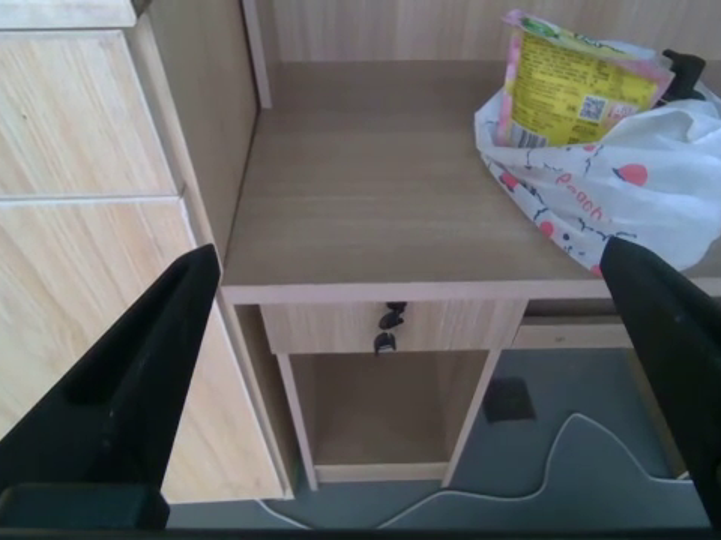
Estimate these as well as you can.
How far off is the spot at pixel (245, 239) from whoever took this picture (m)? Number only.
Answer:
0.509
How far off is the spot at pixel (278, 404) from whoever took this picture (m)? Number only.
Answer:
0.743
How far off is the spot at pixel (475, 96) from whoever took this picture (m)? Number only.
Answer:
0.690
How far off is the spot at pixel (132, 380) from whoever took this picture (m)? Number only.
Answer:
0.082
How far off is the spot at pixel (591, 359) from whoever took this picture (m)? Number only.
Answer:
1.159
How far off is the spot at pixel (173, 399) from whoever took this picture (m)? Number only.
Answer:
0.098
